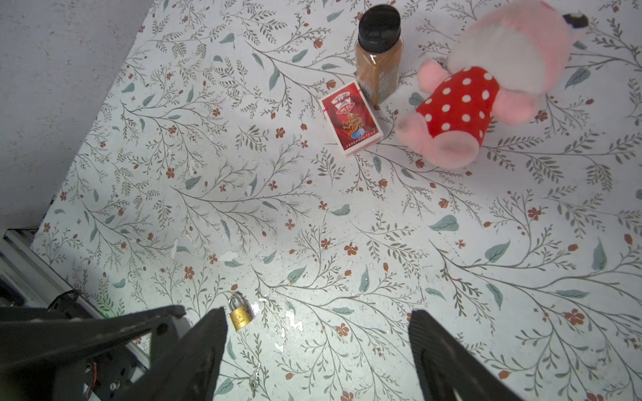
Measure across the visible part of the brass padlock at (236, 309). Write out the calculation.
True size ≈ 4.4 cm
Opposite edges: (230, 297), (244, 326)
Size in pixels = √((244 - 230)² + (326 - 297)²) = 32 px
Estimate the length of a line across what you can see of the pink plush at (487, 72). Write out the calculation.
True size ≈ 12.0 cm
Opposite edges: (460, 36), (526, 122)
Size in pixels = √((526 - 460)² + (122 - 36)²) = 108 px
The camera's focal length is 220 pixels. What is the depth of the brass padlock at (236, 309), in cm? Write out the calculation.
Distance from the camera = focal length × true size / size in pixels = 220 × 4.4 / 32 = 30.3 cm
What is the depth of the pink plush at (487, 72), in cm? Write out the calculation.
Distance from the camera = focal length × true size / size in pixels = 220 × 12.0 / 108 = 24.4 cm
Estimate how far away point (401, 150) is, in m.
0.307
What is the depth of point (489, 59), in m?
0.233
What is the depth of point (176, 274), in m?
0.355
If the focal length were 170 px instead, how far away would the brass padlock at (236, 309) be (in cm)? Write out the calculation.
Distance from the camera = focal length × true size / size in pixels = 170 × 4.4 / 32 = 23.4 cm
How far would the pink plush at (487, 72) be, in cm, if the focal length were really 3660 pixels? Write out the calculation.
Distance from the camera = focal length × true size / size in pixels = 3660 × 12.0 / 108 = 406.7 cm
